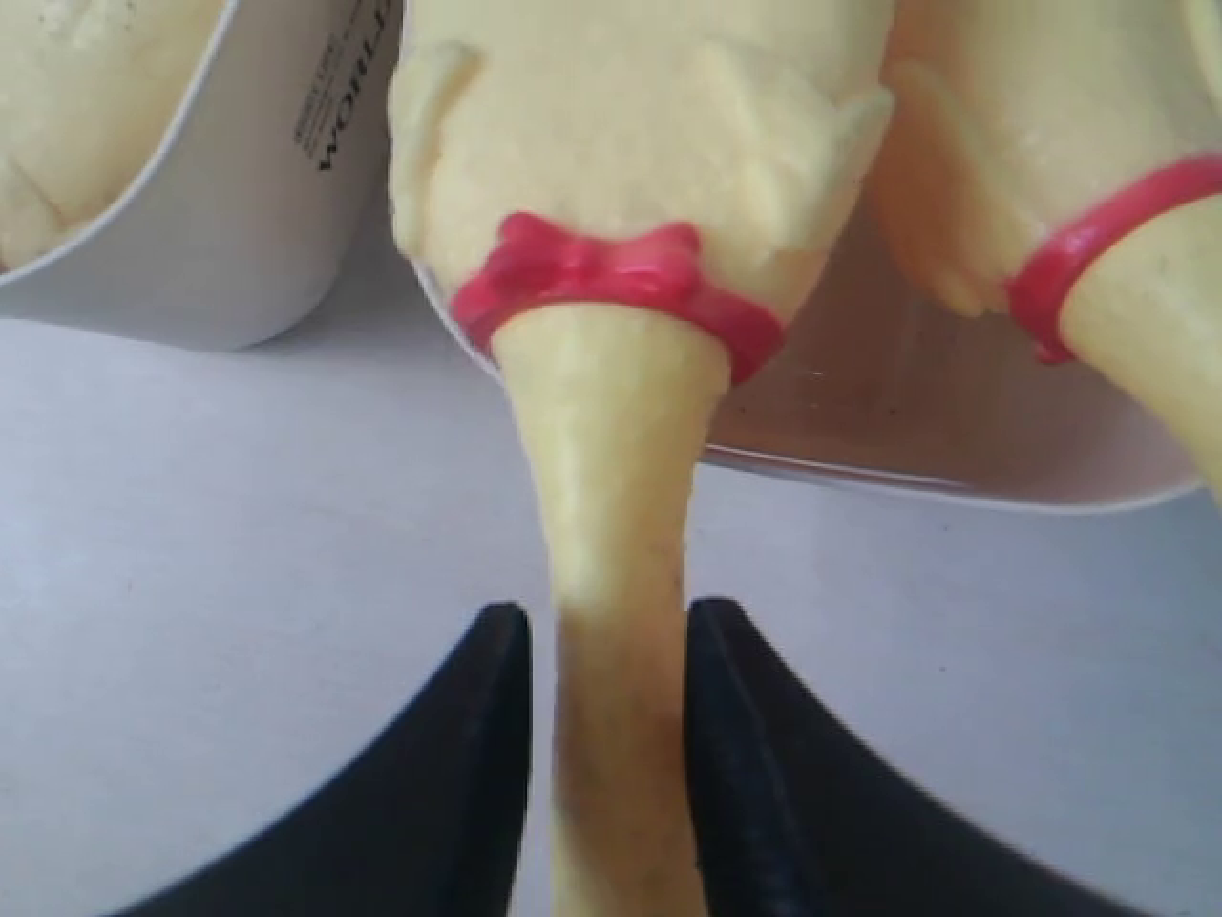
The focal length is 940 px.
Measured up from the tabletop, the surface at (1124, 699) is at 0 cm.
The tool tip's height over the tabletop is 19 cm.
